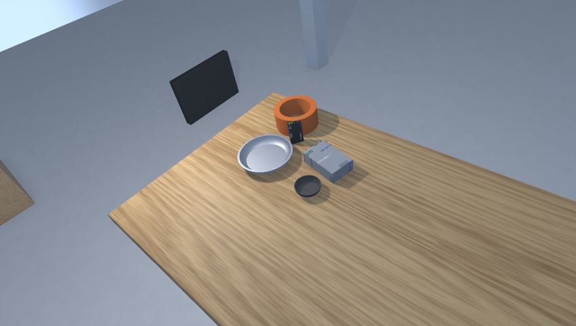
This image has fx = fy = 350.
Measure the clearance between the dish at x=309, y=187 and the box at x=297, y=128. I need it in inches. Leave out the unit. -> 4.8
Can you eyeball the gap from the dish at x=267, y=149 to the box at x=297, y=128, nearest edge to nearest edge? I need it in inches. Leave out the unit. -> 0.3
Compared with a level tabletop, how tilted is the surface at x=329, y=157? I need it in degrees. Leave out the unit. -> 0
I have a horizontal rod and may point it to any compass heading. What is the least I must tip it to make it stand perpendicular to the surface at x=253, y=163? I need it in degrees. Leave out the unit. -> 90
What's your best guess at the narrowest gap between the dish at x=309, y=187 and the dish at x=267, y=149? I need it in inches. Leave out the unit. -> 2.0
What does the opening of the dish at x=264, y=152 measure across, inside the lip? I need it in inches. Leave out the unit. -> 4.6
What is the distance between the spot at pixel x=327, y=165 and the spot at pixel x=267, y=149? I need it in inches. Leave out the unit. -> 6.5
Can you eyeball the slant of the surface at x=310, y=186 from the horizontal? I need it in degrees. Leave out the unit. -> 0
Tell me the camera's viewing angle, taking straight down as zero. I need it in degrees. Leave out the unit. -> 47
